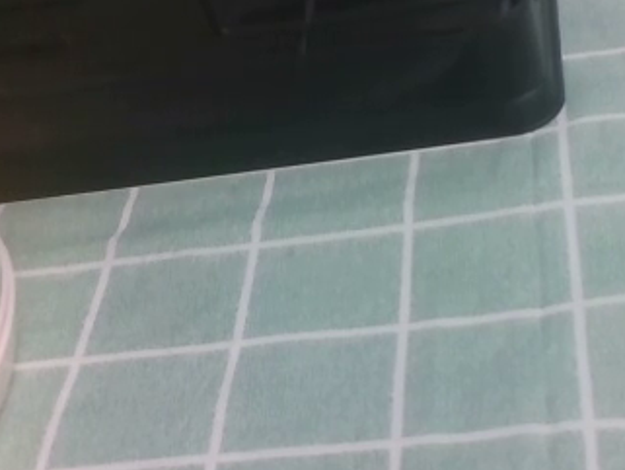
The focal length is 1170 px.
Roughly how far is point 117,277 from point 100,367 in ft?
0.12

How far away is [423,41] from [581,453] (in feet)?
0.50

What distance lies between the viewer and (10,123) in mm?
404

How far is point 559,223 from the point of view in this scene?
32.4 cm

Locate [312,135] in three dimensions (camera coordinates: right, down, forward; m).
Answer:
(0.000, -0.032, 0.373)

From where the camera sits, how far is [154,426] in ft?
1.01

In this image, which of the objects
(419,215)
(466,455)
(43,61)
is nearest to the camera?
(466,455)

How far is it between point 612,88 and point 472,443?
0.14 meters

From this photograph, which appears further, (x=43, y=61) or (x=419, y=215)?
(x=43, y=61)

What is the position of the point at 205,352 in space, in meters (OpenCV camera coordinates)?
(-0.029, 0.032, 0.322)

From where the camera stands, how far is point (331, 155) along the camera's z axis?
0.38m

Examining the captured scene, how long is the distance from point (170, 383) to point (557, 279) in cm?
10.7

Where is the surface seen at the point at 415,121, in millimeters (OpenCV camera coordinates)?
(32, -35, 363)

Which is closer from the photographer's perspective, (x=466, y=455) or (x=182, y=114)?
(x=466, y=455)

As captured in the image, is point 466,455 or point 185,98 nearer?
point 466,455

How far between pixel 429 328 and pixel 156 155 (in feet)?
0.41

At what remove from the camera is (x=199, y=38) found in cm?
42.3

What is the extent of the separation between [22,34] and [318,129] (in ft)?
0.49

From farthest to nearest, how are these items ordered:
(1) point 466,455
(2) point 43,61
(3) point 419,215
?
(2) point 43,61 > (3) point 419,215 > (1) point 466,455

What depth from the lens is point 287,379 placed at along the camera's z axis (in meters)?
0.31

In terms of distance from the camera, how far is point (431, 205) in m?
0.34

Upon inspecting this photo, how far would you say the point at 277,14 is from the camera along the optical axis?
0.41 m

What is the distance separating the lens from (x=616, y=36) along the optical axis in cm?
38.2
